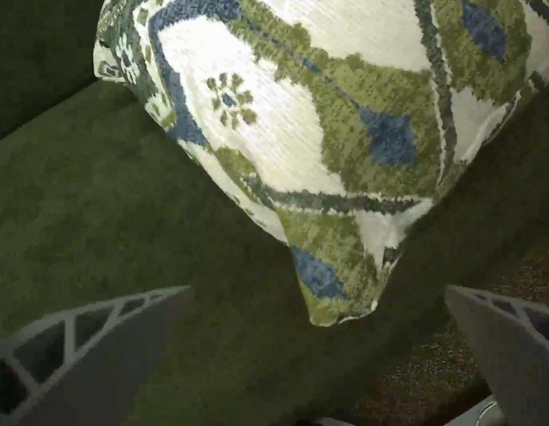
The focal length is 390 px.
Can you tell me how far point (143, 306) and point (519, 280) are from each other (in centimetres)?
80.8

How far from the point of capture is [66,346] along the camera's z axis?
3.00 inches

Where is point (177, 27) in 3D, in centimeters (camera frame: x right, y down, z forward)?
(-6.4, -11.8, 23.8)

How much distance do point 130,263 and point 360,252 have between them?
21.8cm

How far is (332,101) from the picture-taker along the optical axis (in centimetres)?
18.9

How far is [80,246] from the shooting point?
361 mm

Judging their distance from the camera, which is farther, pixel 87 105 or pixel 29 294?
pixel 87 105

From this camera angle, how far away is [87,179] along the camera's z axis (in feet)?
1.377

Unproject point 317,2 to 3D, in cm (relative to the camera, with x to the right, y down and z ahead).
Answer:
(2.1, -11.0, 19.0)

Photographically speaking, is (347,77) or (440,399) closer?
(347,77)

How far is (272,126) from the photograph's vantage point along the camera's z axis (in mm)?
200

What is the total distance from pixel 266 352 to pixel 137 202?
0.194m

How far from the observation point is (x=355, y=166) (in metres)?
0.194

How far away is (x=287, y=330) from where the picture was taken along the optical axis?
1.236 feet

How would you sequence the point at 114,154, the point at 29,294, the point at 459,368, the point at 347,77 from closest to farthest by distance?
the point at 347,77
the point at 29,294
the point at 114,154
the point at 459,368

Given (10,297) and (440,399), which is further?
(440,399)

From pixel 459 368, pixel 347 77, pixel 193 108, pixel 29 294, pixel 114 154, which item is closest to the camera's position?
pixel 347 77

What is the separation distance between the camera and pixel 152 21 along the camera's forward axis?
0.259 metres

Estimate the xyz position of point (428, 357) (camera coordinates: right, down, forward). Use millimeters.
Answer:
(285, 276, 695)

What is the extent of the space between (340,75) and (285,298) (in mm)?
221

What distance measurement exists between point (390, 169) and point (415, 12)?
0.083m

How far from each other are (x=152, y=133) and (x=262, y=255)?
213 millimetres

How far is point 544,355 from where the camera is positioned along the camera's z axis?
0.067 meters
